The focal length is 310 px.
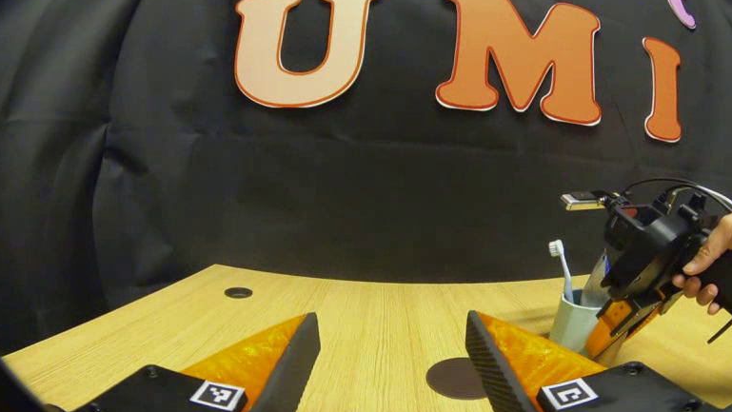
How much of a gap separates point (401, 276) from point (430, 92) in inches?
17.53

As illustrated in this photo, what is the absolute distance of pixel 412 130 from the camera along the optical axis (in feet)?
1.824

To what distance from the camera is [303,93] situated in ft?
1.787

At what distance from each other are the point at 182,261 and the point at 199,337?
0.372 metres

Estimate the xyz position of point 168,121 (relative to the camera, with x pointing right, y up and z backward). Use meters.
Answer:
(-0.450, 0.203, -0.550)

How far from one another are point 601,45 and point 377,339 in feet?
2.776

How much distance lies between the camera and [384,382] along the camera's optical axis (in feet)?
1.077

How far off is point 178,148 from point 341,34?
45.7 cm

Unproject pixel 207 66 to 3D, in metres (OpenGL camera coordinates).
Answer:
(-0.381, 0.360, -0.566)

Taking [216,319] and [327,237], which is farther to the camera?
[327,237]

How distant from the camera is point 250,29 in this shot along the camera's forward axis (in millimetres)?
532

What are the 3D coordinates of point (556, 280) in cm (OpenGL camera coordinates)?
(46.7, -22.2, -62.4)

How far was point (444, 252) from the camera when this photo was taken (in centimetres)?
62.9

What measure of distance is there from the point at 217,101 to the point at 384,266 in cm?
56.4

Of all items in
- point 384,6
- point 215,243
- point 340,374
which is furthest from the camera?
point 215,243

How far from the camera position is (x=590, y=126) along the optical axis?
51.0cm

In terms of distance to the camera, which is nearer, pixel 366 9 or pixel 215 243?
pixel 366 9

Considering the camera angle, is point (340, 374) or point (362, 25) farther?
point (362, 25)

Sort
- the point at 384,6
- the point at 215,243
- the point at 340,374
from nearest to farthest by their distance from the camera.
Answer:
1. the point at 340,374
2. the point at 384,6
3. the point at 215,243

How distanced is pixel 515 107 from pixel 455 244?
350mm

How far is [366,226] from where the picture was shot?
24.53 inches

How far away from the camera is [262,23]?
526mm

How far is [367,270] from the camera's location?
2.146 ft
